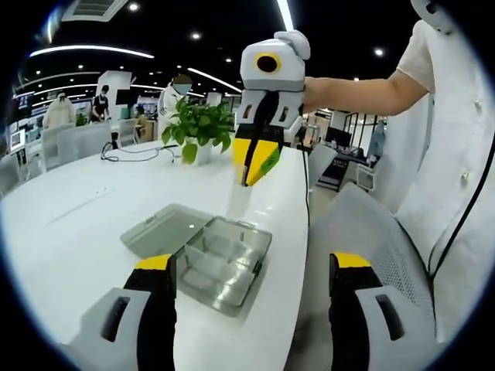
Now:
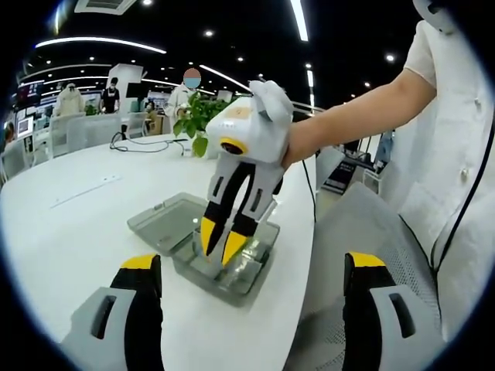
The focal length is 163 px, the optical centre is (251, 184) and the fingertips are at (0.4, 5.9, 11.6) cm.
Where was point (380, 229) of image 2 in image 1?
[375, 233]
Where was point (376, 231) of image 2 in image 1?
[371, 235]
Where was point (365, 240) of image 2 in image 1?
[360, 244]
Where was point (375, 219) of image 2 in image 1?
[370, 223]
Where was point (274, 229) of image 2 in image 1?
[266, 237]
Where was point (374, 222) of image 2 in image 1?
[369, 226]
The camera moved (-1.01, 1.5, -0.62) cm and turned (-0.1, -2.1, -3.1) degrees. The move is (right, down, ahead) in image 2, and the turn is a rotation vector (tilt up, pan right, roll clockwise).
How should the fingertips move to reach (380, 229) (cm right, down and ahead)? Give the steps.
In image 1: (375, 233)
Lens distortion: too large to triangulate
Estimated depth ≈ 20.4 cm
Right of the camera ≈ 21.9 cm
Down from the camera ≈ 7.7 cm
From the fingertips = (right, down, depth) − fingertips = (21.9, 7.7, 20.4) − (0.4, 5.9, 11.6) = (21.5, 1.8, 8.8) cm
Is that point where the fingertips would close? no
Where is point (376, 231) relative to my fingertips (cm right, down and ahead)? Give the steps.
In image 1: (371, 235)
Lens distortion: too large to triangulate
Estimated depth ≈ 21.0 cm
Right of the camera ≈ 21.5 cm
Down from the camera ≈ 8.1 cm
From the fingertips = (right, down, depth) − fingertips = (21.5, 8.1, 21.0) − (0.4, 5.9, 11.6) = (21.1, 2.2, 9.4) cm
Is that point where the fingertips would close? no
